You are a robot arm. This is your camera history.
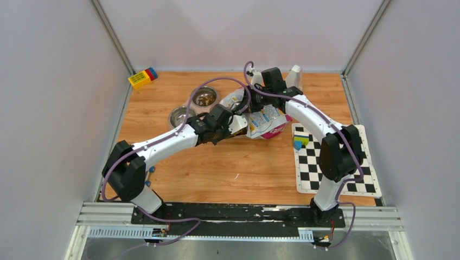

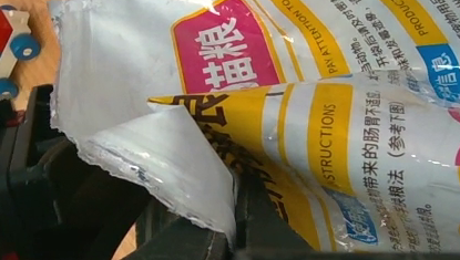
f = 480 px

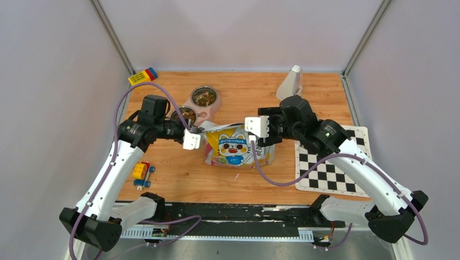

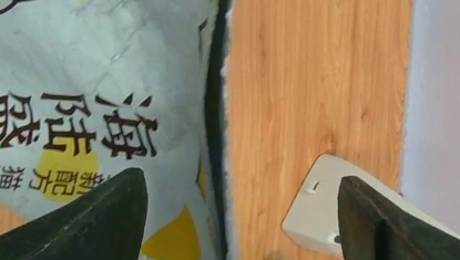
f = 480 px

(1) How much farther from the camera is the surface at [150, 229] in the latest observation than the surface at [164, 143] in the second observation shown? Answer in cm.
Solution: 6.4 centimeters
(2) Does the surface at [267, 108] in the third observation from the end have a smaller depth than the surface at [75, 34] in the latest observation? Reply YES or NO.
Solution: YES
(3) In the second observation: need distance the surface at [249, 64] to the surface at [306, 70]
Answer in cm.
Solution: 1.7 centimeters
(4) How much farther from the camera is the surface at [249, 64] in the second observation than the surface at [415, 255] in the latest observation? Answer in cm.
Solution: 6.6 centimeters
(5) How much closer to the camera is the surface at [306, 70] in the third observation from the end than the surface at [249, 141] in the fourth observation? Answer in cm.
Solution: 36.3 centimeters
